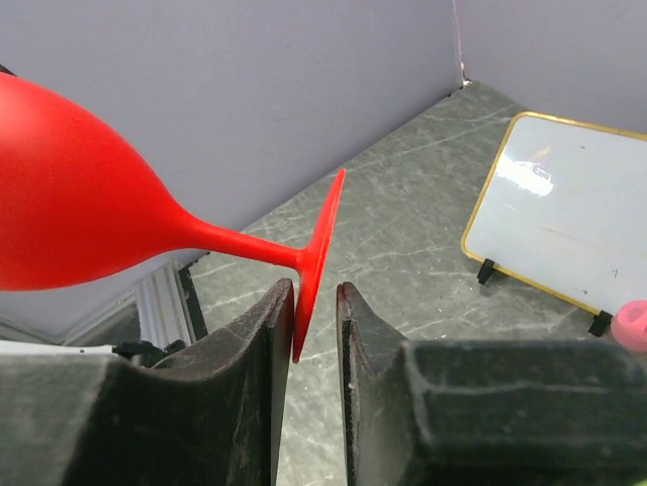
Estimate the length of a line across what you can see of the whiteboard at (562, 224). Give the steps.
Real size: about 21.4 cm
Edges: (549, 291), (582, 124)
Size in pixels = sqrt((582 - 549)^2 + (291 - 124)^2) = 170 px
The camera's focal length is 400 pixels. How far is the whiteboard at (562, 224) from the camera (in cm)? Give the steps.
Depth = focal length * real size / size in pixels = 400 * 21.4 / 170 = 50.4 cm
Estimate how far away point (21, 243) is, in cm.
12.9
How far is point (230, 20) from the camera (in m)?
0.584
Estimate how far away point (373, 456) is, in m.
0.062
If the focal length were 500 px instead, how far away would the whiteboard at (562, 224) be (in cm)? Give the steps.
Depth = focal length * real size / size in pixels = 500 * 21.4 / 170 = 62.9 cm
